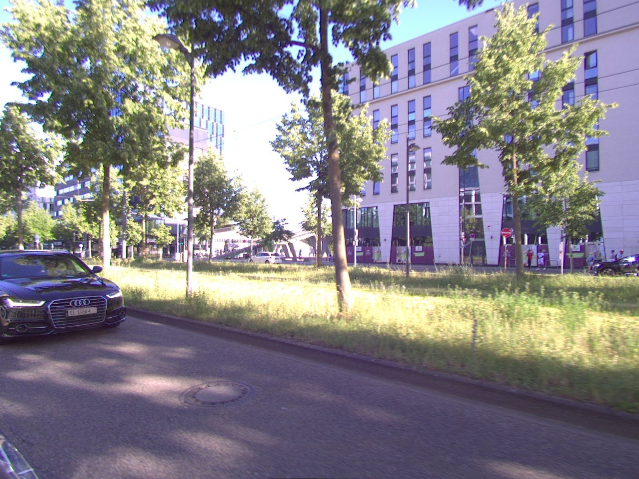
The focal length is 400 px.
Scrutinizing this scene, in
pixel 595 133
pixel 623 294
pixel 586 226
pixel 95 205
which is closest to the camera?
pixel 623 294

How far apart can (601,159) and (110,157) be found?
3794 cm

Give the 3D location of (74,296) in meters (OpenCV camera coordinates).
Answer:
(-4.52, 1.03, 7.26)

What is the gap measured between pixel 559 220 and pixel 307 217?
20488 mm

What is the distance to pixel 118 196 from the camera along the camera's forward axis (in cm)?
4057

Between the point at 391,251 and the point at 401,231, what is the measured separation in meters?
2.62

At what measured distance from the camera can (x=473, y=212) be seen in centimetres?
4317

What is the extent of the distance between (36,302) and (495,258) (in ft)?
130

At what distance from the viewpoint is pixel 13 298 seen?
22.1 ft

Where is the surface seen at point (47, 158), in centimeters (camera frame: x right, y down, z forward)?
(-1320, -384, 1899)

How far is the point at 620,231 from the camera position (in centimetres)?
3332

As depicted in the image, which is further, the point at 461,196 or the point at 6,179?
the point at 461,196

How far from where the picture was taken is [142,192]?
3658cm

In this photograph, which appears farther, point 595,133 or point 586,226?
point 586,226

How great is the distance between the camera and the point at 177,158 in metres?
11.9

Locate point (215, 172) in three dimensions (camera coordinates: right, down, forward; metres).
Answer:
(-7.09, -4.40, 26.82)

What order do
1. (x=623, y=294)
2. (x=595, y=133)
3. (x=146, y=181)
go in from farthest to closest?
1. (x=146, y=181)
2. (x=595, y=133)
3. (x=623, y=294)

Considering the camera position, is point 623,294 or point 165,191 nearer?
point 623,294

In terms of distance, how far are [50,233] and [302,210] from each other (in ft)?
213

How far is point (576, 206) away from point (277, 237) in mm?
44233

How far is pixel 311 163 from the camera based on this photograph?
69.9 feet

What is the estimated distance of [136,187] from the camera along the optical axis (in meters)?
34.3

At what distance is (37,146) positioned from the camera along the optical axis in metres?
19.6
